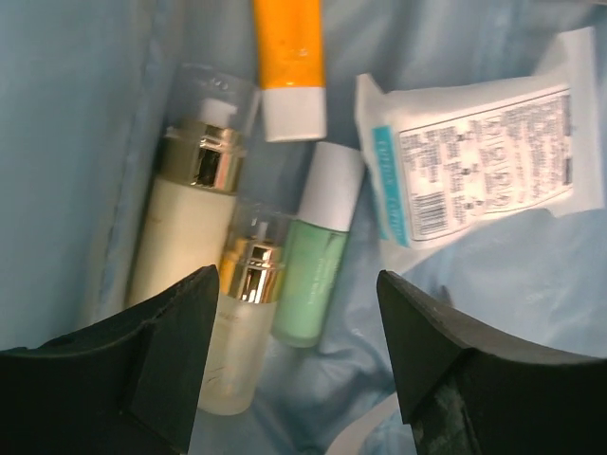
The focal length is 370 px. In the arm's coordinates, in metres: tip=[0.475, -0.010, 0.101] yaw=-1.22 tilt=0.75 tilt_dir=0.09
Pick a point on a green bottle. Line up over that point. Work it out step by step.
Green bottle: at (321, 227)
Spot straight below the gripper: (276, 251)
Offset right in the picture: about 0.026 m
Offset up in the picture: about 0.012 m
Picture right, in the arm's axes = (cos(yaw), sin(yaw)) = (cos(-1.22), sin(-1.22)) = (0.344, -0.939)
Picture up, in the arm's axes = (-sin(yaw), cos(yaw)) = (0.939, 0.344)
Move = offset right * picture right + offset up * picture up = 0.026 * (0.344, -0.939) + 0.012 * (0.939, 0.344) = (0.020, -0.020) m
Target = tip + move = (0.475, -0.010) + (0.020, -0.020) = (0.495, -0.030) m
Length of the move = sqrt(0.020^2 + (-0.020)^2) = 0.028 m
Lined up already (within 0.02 m)? 0.028 >= 0.02, so no
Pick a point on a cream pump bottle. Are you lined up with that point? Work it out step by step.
Cream pump bottle: at (193, 199)
Spot straight below the gripper: (276, 251)
Offset right in the picture: about -0.043 m
Offset up in the picture: about 0.028 m
Picture right, in the arm's axes = (cos(yaw), sin(yaw)) = (cos(-1.22), sin(-1.22)) = (0.344, -0.939)
Picture up, in the arm's axes = (-sin(yaw), cos(yaw)) = (0.939, 0.344)
Move = offset right * picture right + offset up * picture up = -0.043 * (0.344, -0.939) + 0.028 * (0.939, 0.344) = (0.012, 0.050) m
Target = tip + move = (0.475, -0.010) + (0.012, 0.050) = (0.487, 0.040) m
Length of the move = sqrt(0.012^2 + 0.050^2) = 0.051 m
Lined up (within 0.02 m)? 0.051 >= 0.02, so no
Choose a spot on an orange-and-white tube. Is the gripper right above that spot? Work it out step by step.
Orange-and-white tube: at (289, 24)
Spot straight below the gripper: (276, 251)
Offset right in the picture: about 0.006 m
Offset up in the picture: about 0.118 m
Picture right, in the arm's axes = (cos(yaw), sin(yaw)) = (cos(-1.22), sin(-1.22)) = (0.344, -0.939)
Picture up, in the arm's axes = (-sin(yaw), cos(yaw)) = (0.939, 0.344)
Move = offset right * picture right + offset up * picture up = 0.006 * (0.344, -0.939) + 0.118 * (0.939, 0.344) = (0.113, 0.035) m
Target = tip + move = (0.475, -0.010) + (0.113, 0.035) = (0.588, 0.025) m
Length of the move = sqrt(0.113^2 + 0.035^2) = 0.118 m
Lined up (within 0.02 m)? 0.118 >= 0.02, so no
